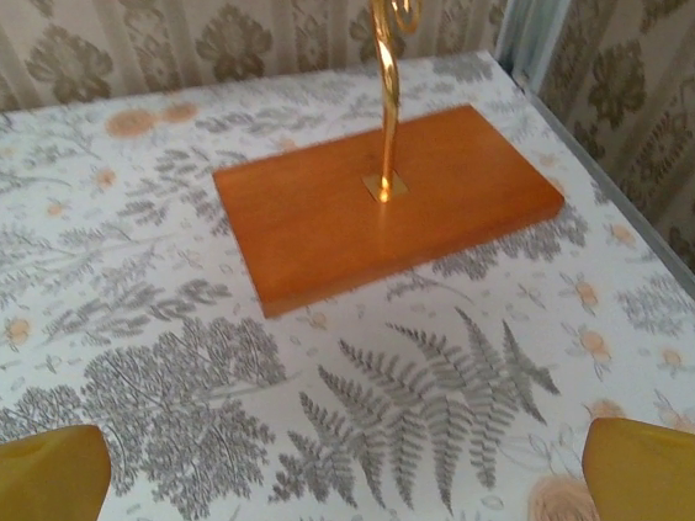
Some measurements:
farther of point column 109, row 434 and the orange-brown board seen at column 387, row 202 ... orange-brown board seen at column 387, row 202
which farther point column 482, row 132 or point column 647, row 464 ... point column 482, row 132
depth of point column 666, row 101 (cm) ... 36
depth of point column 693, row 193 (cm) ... 35
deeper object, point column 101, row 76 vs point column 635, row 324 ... point column 101, row 76
